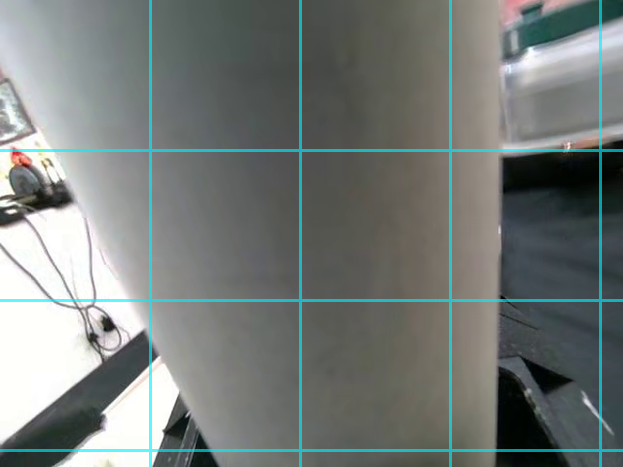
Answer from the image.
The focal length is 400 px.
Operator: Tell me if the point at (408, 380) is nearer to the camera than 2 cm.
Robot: Nope
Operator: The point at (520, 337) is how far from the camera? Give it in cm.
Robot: Around 7.1 cm
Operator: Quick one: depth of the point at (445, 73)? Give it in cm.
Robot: Around 4.5 cm
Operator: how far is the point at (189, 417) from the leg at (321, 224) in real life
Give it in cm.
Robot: Around 4.6 cm
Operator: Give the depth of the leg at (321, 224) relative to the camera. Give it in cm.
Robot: Around 4.7 cm
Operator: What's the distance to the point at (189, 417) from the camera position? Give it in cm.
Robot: Around 6.9 cm
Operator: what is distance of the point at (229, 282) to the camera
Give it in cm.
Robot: Around 5.0 cm
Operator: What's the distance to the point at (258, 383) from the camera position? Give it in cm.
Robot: Around 5.6 cm
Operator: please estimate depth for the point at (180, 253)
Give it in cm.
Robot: Around 4.9 cm
